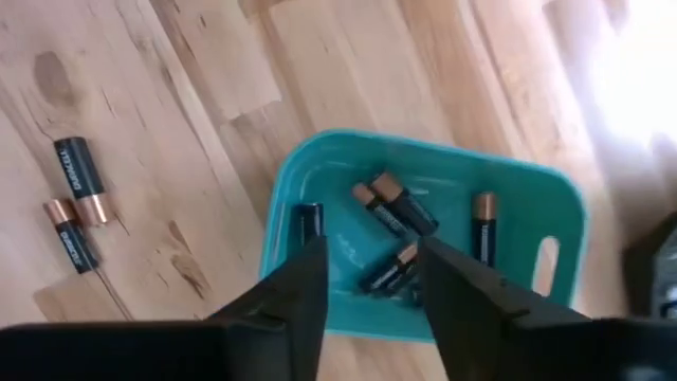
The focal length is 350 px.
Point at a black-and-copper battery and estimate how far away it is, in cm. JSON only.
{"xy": [59, 211], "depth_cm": 18.6}
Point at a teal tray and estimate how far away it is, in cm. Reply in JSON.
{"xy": [445, 174], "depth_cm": 20.7}
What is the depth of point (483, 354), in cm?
6.6
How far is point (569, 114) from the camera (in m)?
0.235
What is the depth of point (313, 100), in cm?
20.9
